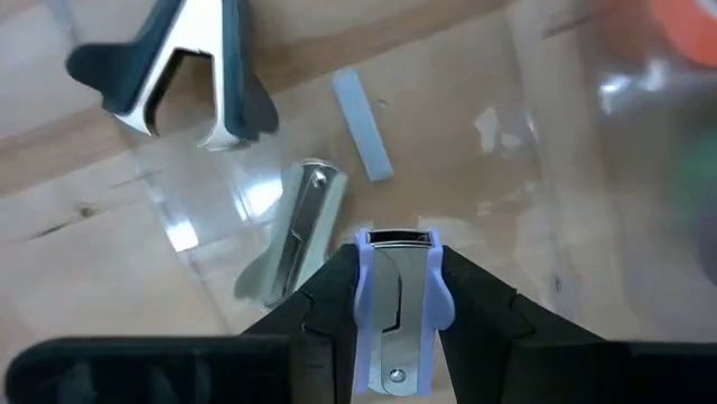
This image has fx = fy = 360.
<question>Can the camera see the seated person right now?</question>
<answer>No.</answer>
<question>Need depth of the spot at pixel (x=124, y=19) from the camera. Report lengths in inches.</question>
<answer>5.1</answer>
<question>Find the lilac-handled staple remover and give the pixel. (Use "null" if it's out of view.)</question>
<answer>(x=391, y=303)</answer>
